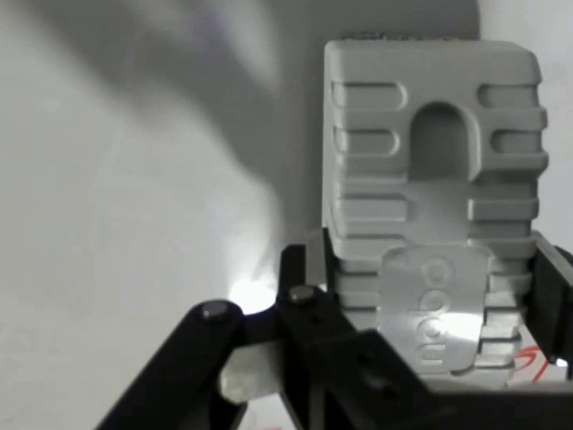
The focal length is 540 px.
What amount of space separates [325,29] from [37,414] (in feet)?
0.55

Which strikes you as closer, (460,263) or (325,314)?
(325,314)

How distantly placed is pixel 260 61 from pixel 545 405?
0.12 metres

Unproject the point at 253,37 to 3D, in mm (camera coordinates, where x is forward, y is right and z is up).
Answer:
(158, -10, 52)

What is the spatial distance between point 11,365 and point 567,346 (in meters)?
0.17

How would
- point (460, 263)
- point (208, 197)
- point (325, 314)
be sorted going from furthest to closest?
point (208, 197)
point (460, 263)
point (325, 314)

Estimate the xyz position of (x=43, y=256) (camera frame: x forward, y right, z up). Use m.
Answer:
(0.175, -0.075, -0.013)

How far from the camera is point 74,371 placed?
0.20 metres

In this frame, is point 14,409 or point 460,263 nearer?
point 460,263

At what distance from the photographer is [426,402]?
8.6 cm

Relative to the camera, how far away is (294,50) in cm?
16.2

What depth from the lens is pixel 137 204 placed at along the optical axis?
6.87 inches

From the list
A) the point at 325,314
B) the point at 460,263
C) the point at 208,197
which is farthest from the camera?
the point at 208,197

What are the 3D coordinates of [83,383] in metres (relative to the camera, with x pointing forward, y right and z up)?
(0.199, -0.071, -0.059)

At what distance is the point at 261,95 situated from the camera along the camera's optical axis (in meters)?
0.17

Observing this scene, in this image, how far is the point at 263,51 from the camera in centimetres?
16.1

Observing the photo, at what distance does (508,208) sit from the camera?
14.0 centimetres

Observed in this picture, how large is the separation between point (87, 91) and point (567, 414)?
141mm

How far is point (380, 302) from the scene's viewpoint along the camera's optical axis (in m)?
0.15

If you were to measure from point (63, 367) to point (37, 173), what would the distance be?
0.07 metres

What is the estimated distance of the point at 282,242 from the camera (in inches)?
7.48

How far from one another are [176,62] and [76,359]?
0.356 ft

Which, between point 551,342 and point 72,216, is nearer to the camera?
point 551,342
